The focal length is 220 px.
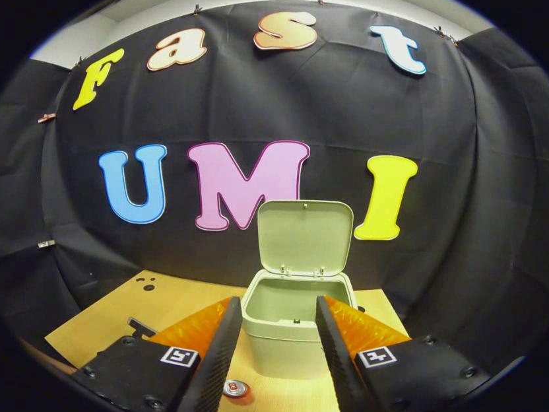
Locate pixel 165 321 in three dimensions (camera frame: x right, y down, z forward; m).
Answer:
(-0.377, 0.447, 0.553)

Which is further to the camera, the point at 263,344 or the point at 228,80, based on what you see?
the point at 228,80

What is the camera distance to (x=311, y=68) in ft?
1.562

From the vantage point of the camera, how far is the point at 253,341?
30.6 cm

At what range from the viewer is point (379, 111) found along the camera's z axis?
48.9 cm

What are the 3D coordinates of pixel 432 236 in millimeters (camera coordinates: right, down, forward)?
(555, 118, 585)

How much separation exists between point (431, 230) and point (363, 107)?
1.665 feet

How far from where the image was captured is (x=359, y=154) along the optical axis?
53.2 centimetres

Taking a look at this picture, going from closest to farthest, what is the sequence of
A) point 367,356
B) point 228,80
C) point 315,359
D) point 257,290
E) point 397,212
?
1. point 367,356
2. point 315,359
3. point 257,290
4. point 228,80
5. point 397,212

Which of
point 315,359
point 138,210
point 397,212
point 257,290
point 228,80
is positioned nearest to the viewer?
point 315,359

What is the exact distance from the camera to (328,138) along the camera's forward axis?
20.91 inches

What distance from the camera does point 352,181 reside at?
0.561 m

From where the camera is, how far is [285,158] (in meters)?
0.556

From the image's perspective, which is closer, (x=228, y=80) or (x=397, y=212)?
(x=228, y=80)

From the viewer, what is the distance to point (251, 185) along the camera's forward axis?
58.8 centimetres

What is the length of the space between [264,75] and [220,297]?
0.873 meters

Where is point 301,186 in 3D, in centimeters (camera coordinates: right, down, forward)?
(7.4, -6.1, 57.9)

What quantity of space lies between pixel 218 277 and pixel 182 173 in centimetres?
47.8

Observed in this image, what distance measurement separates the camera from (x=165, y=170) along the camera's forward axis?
1.969ft

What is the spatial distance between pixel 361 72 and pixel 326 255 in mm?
578

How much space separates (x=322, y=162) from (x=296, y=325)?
45.0 cm

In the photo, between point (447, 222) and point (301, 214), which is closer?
point (301, 214)

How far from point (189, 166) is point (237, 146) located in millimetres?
164
